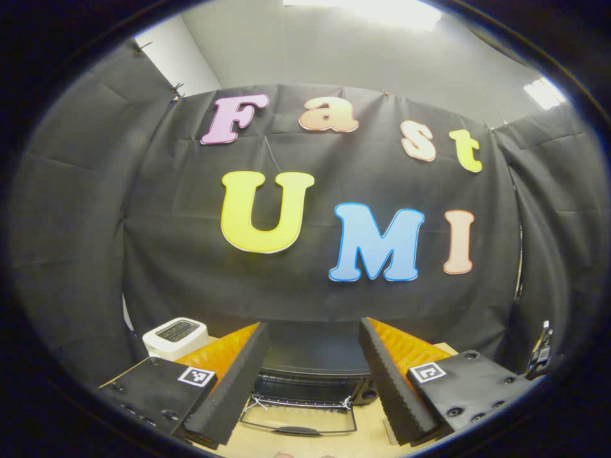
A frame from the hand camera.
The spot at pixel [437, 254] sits 0.69 m from the camera.
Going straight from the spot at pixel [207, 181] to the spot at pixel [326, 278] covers 0.63 m.
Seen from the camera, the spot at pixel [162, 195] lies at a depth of 0.74 m.
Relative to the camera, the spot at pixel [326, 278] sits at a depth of 0.70 m.
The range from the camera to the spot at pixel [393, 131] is 0.73 m.
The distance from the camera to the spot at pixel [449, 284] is 0.68 m.
